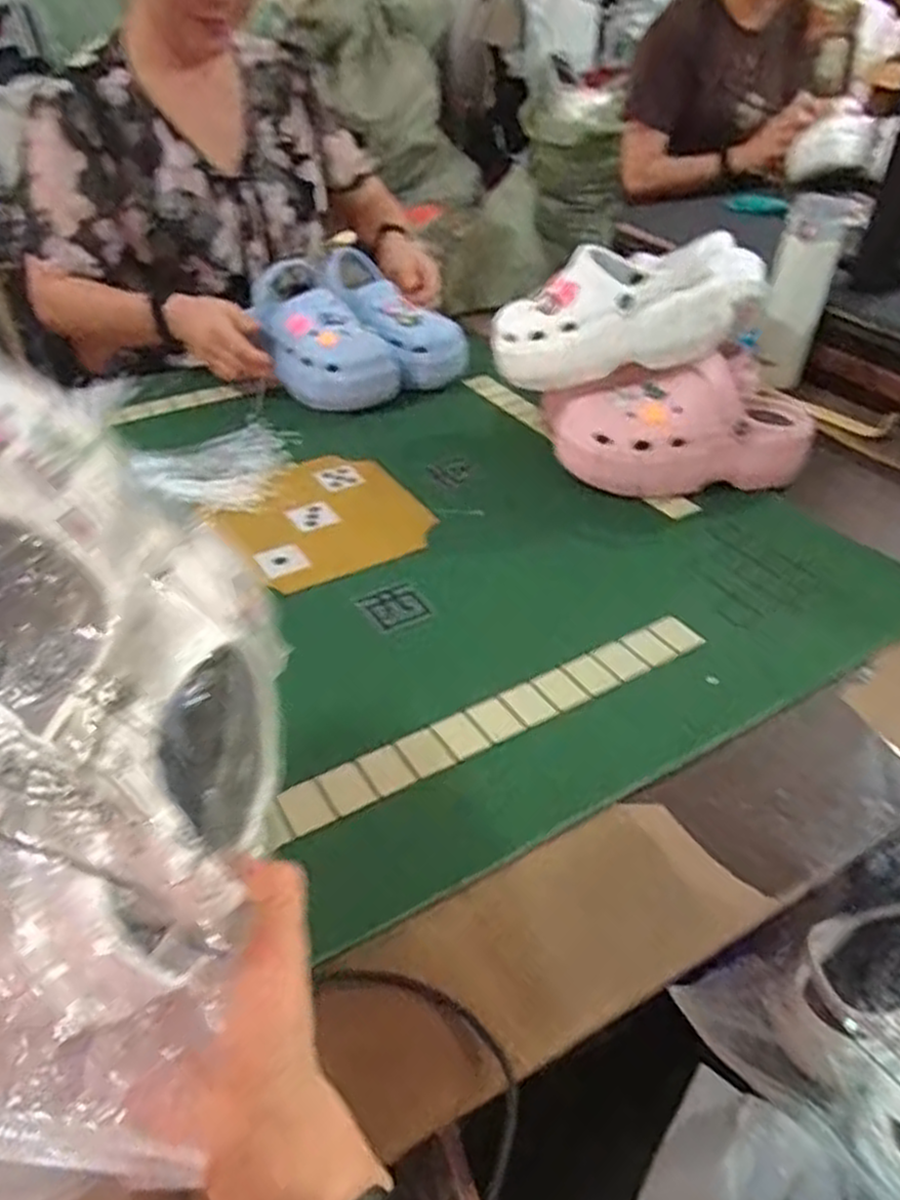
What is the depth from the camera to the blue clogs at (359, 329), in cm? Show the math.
Edges: (260, 336), (465, 336)
Actual size parallel to the image plane: about 27.9 cm
Size in the image = 465 - 260 = 205 px
Focal length: about 790 px
Distance = focal length * actual size / size in the image = 790 * 27.9 / 205 = 107.5 cm
